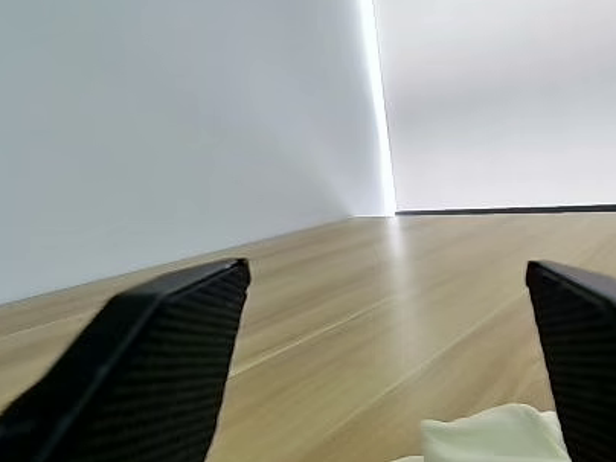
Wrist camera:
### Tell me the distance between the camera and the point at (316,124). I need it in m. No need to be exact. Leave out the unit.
0.87

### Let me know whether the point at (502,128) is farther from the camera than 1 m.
no

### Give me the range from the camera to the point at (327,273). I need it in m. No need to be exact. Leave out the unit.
0.55

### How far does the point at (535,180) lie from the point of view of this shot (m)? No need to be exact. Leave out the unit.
0.78

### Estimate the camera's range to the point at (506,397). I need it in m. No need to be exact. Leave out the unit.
0.25

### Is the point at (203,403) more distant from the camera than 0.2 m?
no

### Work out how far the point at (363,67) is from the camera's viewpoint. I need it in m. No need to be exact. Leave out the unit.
0.93

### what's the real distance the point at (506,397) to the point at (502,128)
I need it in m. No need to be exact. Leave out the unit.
0.67

